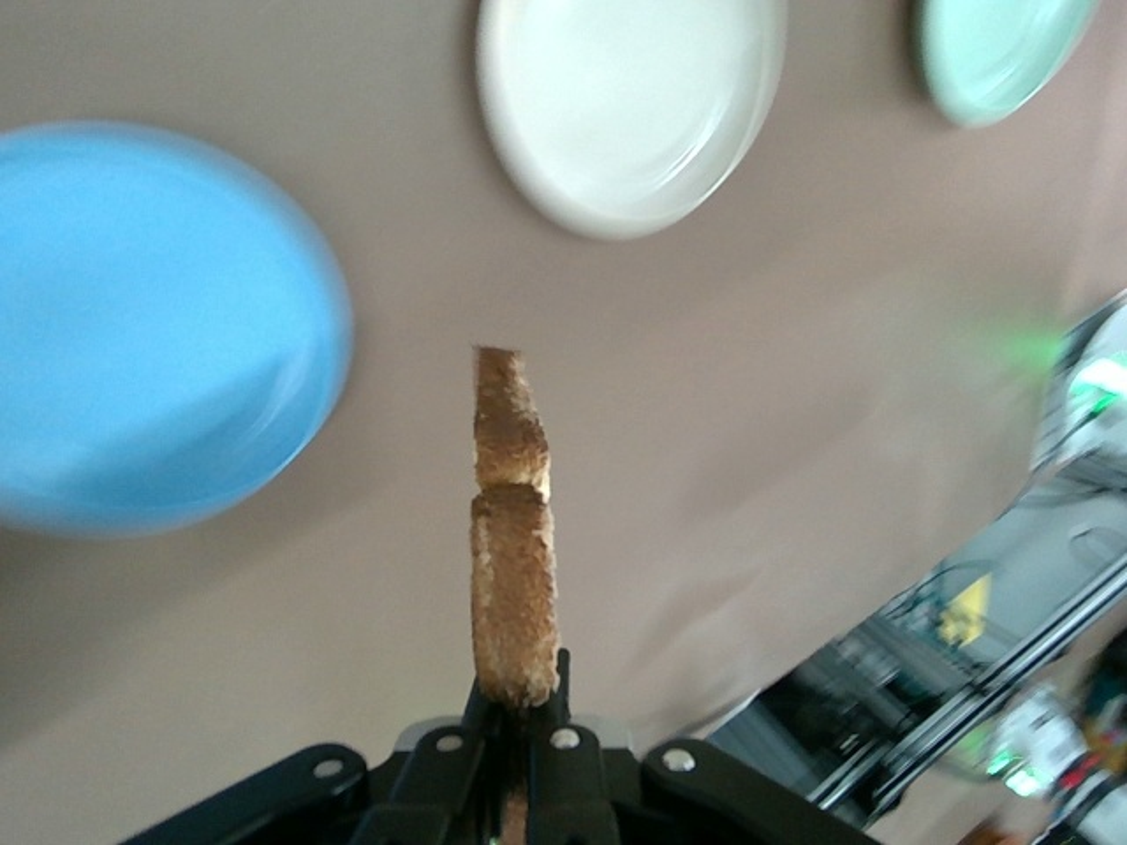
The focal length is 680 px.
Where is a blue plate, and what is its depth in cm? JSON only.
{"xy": [148, 326], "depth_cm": 34.5}
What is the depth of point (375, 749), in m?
0.562
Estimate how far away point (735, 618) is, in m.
0.745
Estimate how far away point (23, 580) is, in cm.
37.5
